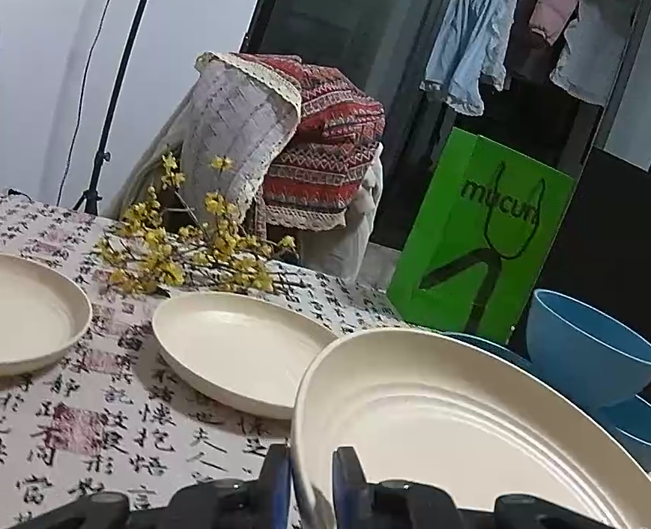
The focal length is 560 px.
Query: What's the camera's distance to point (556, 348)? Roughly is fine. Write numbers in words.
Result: Four hundred seventy-seven millimetres
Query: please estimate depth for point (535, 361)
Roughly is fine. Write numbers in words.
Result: Five hundred eleven millimetres
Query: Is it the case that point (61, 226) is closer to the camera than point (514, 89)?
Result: Yes
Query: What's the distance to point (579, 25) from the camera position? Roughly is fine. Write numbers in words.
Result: Two thousand seven hundred ninety-six millimetres
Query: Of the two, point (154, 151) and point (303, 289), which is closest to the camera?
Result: Point (303, 289)
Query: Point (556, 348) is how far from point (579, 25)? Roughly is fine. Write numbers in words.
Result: Three thousand twenty-three millimetres
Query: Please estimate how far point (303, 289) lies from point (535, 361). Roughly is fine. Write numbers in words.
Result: Three hundred forty-three millimetres
